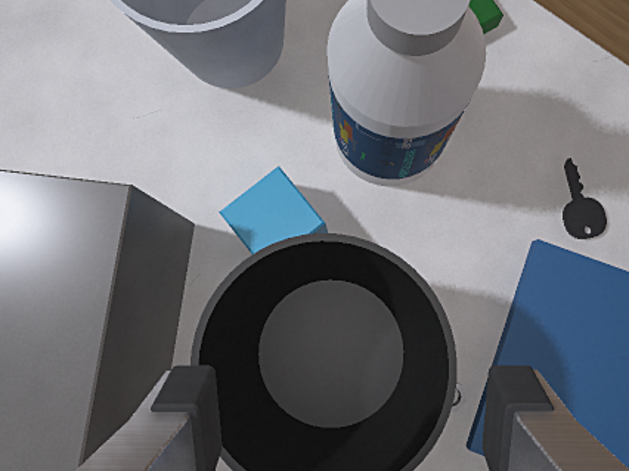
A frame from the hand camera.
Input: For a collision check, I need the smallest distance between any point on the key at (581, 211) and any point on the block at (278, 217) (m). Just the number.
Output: 0.117
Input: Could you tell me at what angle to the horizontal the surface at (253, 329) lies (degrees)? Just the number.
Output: 79
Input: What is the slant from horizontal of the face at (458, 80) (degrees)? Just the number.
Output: 59
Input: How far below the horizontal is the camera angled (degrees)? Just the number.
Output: 81
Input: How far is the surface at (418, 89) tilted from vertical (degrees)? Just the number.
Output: 31
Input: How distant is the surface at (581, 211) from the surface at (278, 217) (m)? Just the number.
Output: 0.149
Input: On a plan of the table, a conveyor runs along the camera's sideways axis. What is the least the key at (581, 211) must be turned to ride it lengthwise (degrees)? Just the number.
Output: 79
